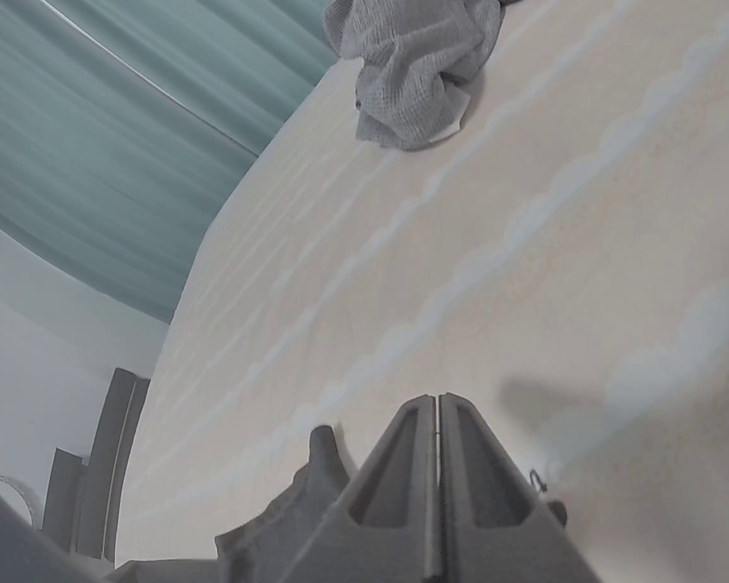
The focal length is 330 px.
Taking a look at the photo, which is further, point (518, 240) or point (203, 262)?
point (203, 262)

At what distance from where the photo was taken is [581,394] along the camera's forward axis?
0.086m

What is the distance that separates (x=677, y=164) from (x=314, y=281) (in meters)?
0.241

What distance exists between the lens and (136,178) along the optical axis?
63.68 inches

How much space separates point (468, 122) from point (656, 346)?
0.172 metres

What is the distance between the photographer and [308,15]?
106.3 cm

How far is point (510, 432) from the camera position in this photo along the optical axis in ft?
0.331

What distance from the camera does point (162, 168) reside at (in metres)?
1.578

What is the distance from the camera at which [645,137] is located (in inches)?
3.46

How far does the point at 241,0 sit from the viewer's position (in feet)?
3.288

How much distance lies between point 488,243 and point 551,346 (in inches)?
2.24

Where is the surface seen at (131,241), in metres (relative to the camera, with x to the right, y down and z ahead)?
(-1.532, -0.263, 1.952)

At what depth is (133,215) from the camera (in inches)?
70.83

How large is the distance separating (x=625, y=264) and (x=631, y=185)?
0.033 metres

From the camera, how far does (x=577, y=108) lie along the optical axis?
12.0cm

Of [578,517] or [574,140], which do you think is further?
[574,140]

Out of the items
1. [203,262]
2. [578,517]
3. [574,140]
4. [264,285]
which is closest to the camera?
[578,517]

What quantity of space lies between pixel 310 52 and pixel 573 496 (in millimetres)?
1553

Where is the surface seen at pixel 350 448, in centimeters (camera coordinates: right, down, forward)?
(-0.9, 7.7, 15.9)

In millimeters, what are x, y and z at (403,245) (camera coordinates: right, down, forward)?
(23, -27, 189)

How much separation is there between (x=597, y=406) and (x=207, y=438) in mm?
355

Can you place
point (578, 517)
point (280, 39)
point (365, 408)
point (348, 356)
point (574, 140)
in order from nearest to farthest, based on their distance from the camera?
point (578, 517), point (574, 140), point (365, 408), point (348, 356), point (280, 39)

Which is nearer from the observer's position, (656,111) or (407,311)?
(656,111)
